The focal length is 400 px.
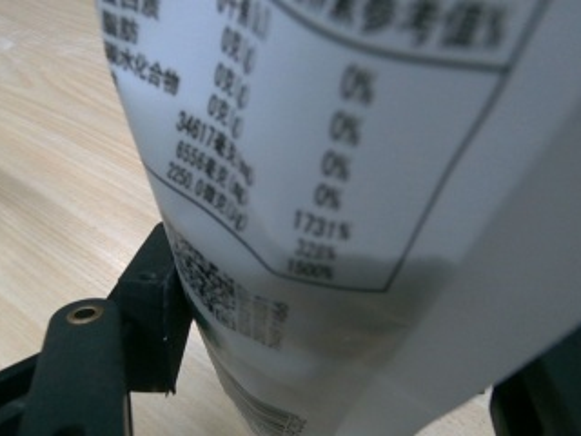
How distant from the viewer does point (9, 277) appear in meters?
0.182

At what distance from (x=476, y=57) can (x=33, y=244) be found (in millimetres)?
224

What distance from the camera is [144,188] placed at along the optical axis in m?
0.238

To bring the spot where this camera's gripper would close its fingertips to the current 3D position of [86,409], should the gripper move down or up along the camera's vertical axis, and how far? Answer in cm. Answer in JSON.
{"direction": "down", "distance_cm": 2.0}

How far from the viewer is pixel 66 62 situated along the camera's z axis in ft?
1.102

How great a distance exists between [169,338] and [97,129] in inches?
9.56

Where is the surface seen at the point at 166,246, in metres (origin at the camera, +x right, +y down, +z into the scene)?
(-0.029, 0.006, 0.089)

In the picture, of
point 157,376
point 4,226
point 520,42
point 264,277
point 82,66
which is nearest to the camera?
point 520,42

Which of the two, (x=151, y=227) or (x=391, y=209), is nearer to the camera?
(x=391, y=209)

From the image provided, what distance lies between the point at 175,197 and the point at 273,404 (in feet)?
0.169

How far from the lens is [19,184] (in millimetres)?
224

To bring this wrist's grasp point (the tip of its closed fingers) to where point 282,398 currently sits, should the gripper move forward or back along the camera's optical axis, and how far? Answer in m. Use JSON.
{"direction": "back", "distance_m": 0.032}

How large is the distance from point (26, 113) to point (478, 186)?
1.069 feet

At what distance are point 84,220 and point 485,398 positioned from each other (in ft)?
0.714

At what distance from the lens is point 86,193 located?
8.97 inches

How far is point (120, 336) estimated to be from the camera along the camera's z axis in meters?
0.066

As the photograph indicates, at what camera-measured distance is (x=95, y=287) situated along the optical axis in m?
0.185

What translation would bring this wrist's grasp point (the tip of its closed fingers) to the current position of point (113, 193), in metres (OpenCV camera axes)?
(-0.107, -0.021, 0.118)

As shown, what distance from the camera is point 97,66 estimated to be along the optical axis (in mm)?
337

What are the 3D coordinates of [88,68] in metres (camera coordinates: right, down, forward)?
(-0.179, -0.133, 0.334)

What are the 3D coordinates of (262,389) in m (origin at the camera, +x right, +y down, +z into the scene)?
(-0.006, 0.036, 0.082)

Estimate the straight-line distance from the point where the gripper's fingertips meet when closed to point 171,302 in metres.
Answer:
0.043

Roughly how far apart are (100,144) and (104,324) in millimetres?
229

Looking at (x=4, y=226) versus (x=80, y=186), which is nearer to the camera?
(x=4, y=226)

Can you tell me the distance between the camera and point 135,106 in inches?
2.04

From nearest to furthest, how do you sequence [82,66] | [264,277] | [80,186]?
1. [264,277]
2. [80,186]
3. [82,66]
